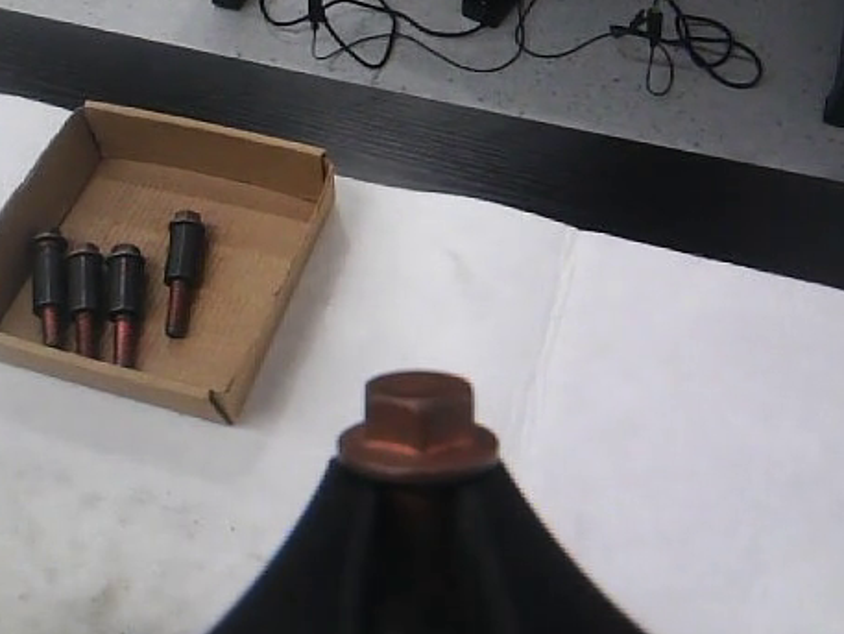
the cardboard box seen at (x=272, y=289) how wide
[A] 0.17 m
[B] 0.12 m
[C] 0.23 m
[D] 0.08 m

[A]

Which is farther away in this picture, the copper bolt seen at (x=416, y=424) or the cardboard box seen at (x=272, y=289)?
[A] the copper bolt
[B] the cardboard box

[B]

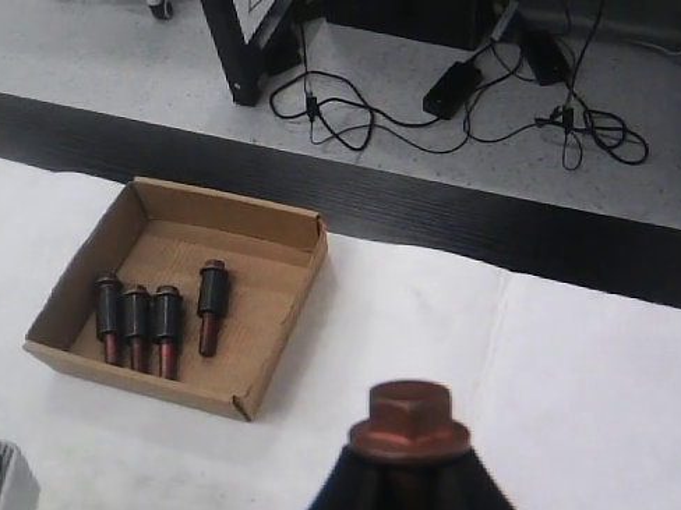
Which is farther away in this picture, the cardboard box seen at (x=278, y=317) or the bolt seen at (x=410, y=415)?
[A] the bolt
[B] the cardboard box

[B]

